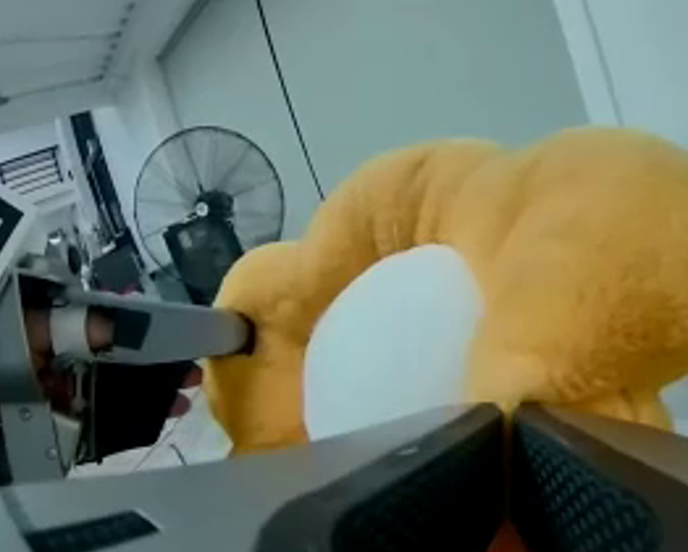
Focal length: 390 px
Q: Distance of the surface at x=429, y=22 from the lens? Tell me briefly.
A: Around 1.53m.
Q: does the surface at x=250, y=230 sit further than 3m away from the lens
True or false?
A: false
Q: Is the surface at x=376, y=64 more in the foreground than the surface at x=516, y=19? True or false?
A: false
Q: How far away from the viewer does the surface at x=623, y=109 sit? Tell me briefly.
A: Looks like 0.97m.
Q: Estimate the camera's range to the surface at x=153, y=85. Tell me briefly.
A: Roughly 3.80m.
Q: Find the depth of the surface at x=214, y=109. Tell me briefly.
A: Maybe 3.31m.
